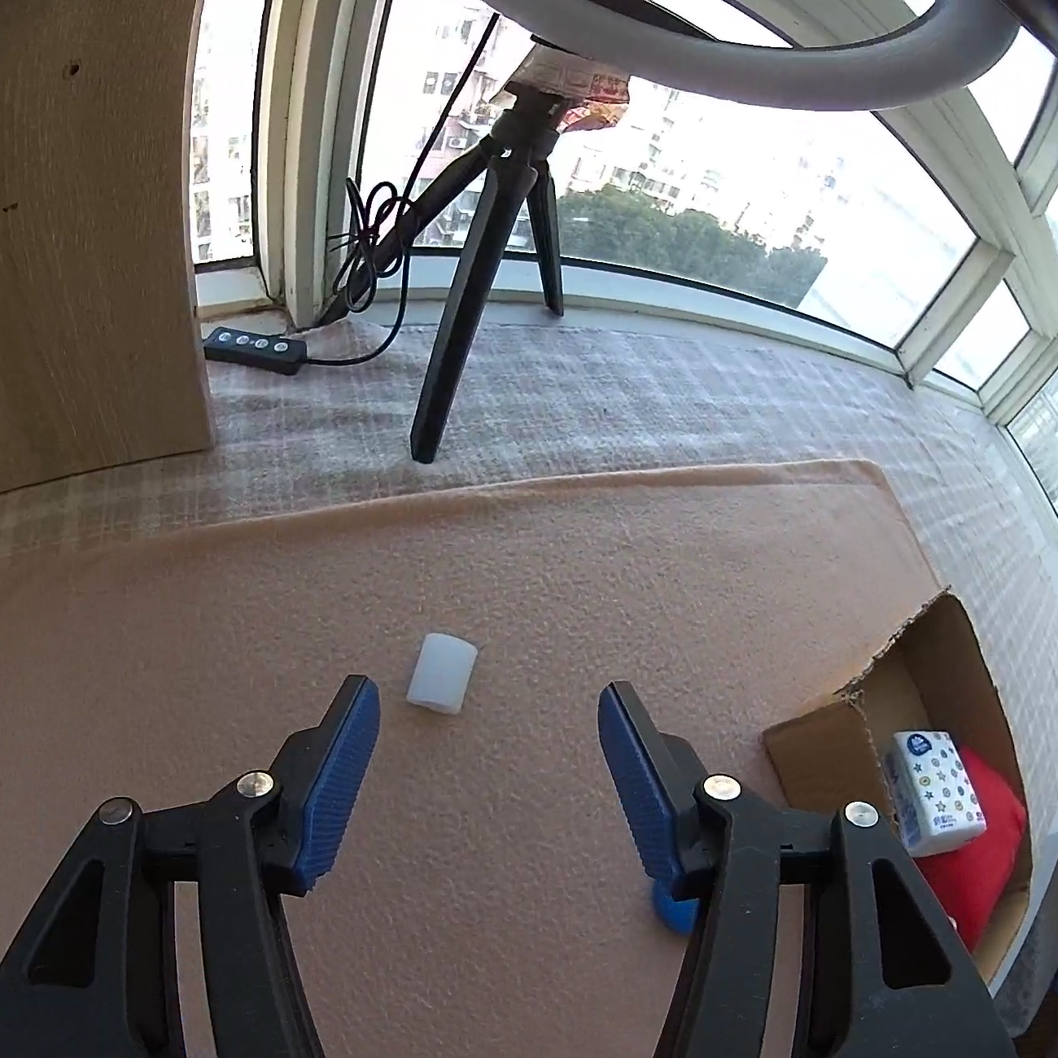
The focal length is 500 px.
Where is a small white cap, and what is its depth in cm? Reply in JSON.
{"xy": [442, 674], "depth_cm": 18.9}
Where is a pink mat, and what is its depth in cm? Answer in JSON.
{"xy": [80, 692], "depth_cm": 15.4}
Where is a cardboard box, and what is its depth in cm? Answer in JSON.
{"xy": [812, 733], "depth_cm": 18.0}
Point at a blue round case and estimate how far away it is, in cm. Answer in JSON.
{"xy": [674, 912], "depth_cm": 15.4}
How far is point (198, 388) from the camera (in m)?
0.202
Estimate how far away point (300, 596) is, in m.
0.202
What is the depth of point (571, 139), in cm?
28.1
